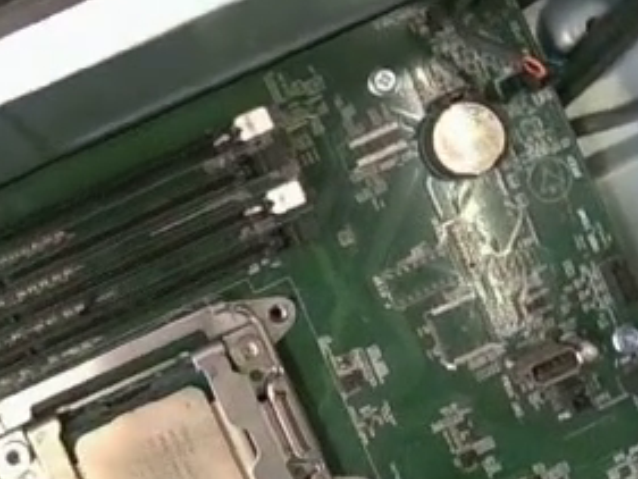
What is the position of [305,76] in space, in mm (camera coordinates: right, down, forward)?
(-5, -46, 257)

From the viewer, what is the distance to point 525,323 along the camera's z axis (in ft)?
0.886

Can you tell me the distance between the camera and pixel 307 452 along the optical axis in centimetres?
25.1

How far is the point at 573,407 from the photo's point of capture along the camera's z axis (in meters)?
0.268

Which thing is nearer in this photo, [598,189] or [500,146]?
[500,146]

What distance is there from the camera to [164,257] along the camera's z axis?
0.809 feet

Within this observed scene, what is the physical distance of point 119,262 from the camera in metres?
0.245

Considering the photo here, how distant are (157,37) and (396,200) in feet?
0.546

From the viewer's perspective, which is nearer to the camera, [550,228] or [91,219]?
[91,219]

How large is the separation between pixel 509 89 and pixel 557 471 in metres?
0.111

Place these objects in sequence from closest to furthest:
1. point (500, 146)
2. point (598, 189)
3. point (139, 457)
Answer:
point (139, 457), point (500, 146), point (598, 189)

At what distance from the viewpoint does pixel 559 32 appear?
28.7 cm

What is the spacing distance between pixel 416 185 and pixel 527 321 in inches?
2.01

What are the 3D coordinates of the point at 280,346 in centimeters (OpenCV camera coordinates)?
(-1.1, 3.0, 25.6)

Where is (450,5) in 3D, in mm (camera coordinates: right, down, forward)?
(36, -65, 264)

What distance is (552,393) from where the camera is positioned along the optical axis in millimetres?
270

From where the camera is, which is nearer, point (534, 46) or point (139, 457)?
point (139, 457)

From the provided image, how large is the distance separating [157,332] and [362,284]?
0.059 m

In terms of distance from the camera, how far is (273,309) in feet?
0.843

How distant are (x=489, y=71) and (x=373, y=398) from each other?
0.323 ft

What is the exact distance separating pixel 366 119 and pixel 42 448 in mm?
129

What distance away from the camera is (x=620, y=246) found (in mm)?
276

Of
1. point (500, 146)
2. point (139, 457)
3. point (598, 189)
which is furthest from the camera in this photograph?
point (598, 189)
